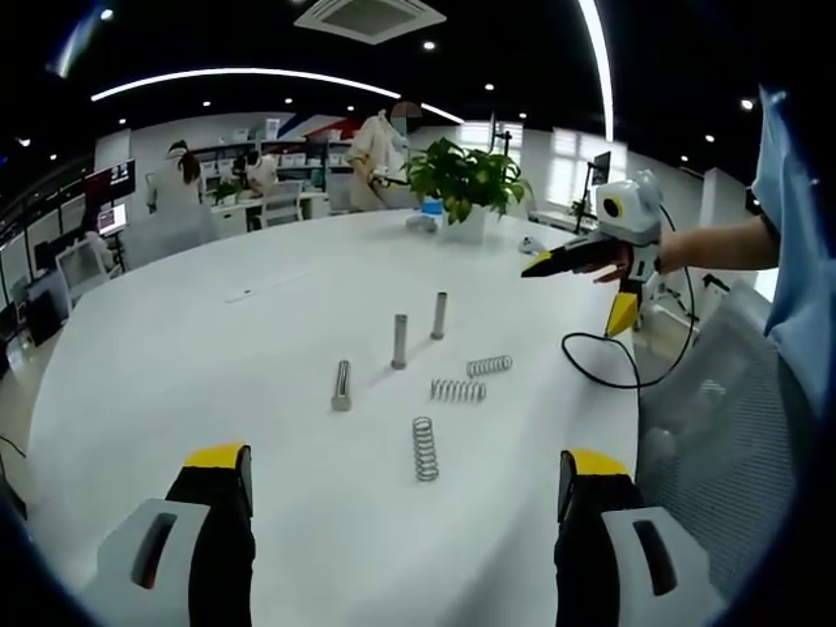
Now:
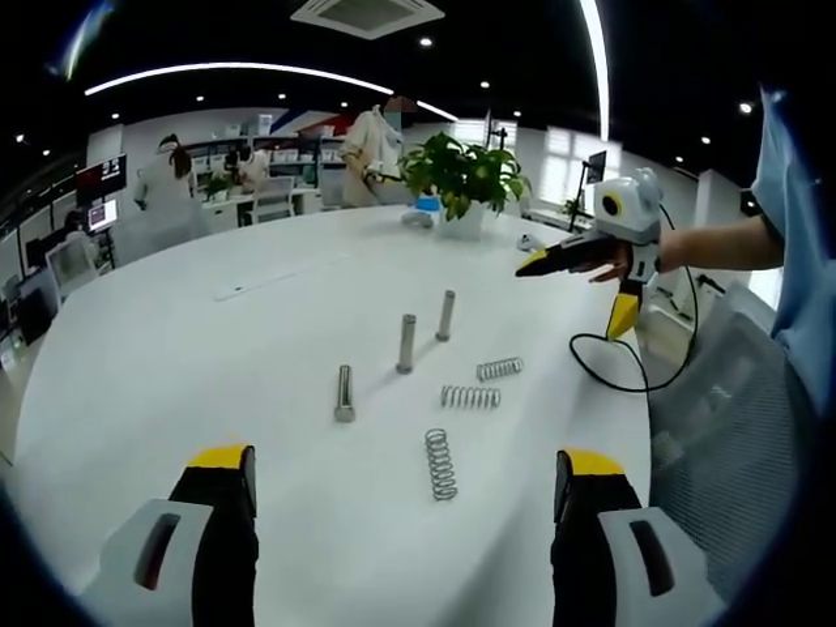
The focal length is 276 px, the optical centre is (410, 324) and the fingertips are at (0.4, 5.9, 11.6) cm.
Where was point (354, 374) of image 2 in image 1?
[352, 369]
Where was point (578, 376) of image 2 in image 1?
[567, 373]
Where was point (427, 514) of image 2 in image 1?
[415, 497]
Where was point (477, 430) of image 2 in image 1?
[463, 421]
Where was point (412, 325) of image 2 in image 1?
[403, 324]
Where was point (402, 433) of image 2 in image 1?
[394, 423]
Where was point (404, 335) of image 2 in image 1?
[397, 333]
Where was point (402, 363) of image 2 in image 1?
[397, 359]
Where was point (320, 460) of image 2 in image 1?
[317, 445]
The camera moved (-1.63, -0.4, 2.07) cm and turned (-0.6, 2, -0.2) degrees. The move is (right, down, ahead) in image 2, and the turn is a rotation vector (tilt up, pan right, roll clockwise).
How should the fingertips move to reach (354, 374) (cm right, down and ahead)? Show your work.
In image 1: (352, 369)
Lens distortion: small
With the camera's turn undone = (352, 369) rotated by (0.6, -2, 0.2) degrees = (342, 366)
Parallax in x = 342 - 354 = -12 px
Pixels from centre = 342 - 410 = -68 px
Depth = (focal length * move right - pixels from centre * move ahead) / parallax = (276 * (-1.63) - (-68) * 2.07) / (-12) = (-449.88 - (-140.76)) / (-12) = -309.12 / (-12) = 25.8 cm
Right of the camera = (x - centre x) * depth / focal length = (354 - 410) * 25.8 / 276 = -5.2 cm
Down from the camera = (y - centre y) * depth / focal length = (374 - 324) * 25.8 / 276 = 4.7 cm
From the fingertips = (right, down, depth) - fingertips = (-5.2, 4.7, 25.8) - (0.4, 5.9, 11.6) = (-5.6, -1.2, 14.2) cm
Between the fingers? no
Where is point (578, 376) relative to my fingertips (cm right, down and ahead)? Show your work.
In image 1: (567, 373)
Lens distortion: too large to triangulate
Estimated depth: about 27.0 cm
Right of the camera: about 19.2 cm
Down from the camera: about 6.0 cm
From the fingertips = (right, down, depth) - fingertips = (19.2, 6.0, 27.0) - (0.4, 5.9, 11.6) = (18.8, 0.1, 15.4) cm
Between the fingers? no
